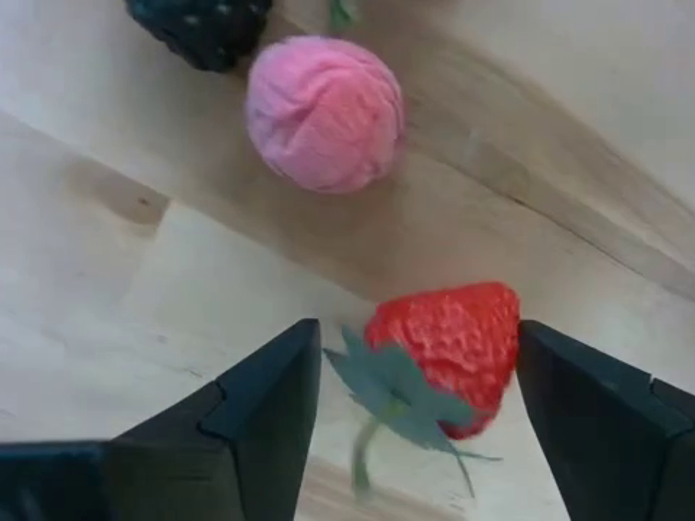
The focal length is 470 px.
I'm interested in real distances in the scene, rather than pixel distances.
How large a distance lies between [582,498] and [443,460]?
4.9 cm

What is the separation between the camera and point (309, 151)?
0.076 meters

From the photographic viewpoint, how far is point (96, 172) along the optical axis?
103 millimetres

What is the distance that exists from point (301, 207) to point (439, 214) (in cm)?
3.0

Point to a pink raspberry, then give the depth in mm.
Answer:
(323,112), 73 mm

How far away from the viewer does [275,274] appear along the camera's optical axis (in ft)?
0.355

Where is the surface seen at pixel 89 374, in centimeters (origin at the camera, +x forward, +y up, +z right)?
(11.5, -2.7, -6.0)

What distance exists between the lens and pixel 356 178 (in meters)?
0.081

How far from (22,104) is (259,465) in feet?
0.282

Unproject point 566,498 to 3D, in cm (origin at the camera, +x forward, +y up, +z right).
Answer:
(8.2, -4.4, 4.0)

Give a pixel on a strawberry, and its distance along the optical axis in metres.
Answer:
(448, 355), 0.096 metres

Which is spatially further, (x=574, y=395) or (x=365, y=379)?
(x=365, y=379)

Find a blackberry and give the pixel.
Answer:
(200, 22)

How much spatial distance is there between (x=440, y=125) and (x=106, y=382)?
9.8cm

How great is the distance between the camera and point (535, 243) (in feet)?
0.344

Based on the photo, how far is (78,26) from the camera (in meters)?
0.095

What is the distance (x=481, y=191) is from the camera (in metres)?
0.102

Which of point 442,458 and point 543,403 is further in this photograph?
point 442,458

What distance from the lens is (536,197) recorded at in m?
0.102
